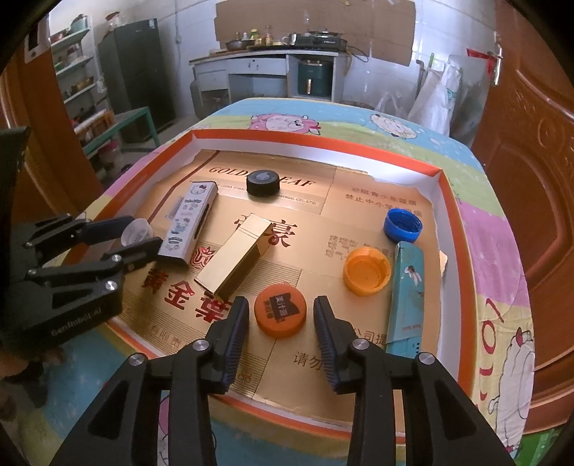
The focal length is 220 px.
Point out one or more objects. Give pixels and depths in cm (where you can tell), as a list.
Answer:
- teal box [408, 289]: 11.7 cm
- orange-rimmed tray [315, 139]: 20.5 cm
- open orange cap [366, 271]: 13.2 cm
- blue cap [402, 224]
- orange printed cap [279, 314]: 11.5 cm
- gold box [236, 262]: 12.9 cm

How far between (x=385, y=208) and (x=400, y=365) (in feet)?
0.46

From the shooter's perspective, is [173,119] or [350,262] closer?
[350,262]

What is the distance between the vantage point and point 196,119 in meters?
2.12

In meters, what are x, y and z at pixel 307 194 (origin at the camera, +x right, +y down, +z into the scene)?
(0.022, -0.044, 0.189)

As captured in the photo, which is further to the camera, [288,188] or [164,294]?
[288,188]

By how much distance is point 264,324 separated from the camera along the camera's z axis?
11.3cm

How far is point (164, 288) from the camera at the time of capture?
0.461 ft

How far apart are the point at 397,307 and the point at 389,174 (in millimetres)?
145

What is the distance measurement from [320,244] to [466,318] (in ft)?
0.37

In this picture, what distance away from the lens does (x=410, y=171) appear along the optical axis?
18.7 centimetres

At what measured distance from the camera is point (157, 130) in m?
2.02

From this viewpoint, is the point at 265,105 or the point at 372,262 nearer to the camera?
the point at 372,262

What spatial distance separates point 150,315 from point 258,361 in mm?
81

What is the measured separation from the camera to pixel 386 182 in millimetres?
201

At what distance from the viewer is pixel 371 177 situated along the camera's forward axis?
0.21 meters

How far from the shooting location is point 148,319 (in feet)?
0.41

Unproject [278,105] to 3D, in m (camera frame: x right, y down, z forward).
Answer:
(-0.009, -0.286, 0.387)
